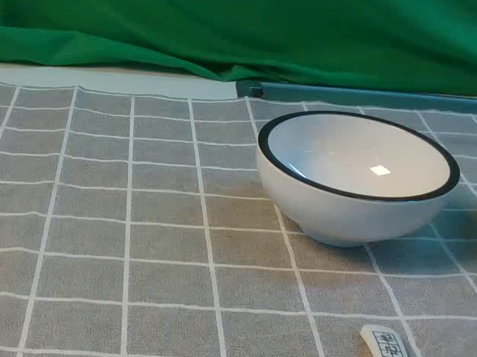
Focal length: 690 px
The bowl at pixel (357,175) — how wide is it in reality? I need it in centimeters. Format: JSON
Answer:
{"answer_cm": 10.7}
What distance is the bowl at pixel (357,175) from the camera at? I need it in centimeters. Format: JSON
Answer:
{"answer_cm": 43.7}
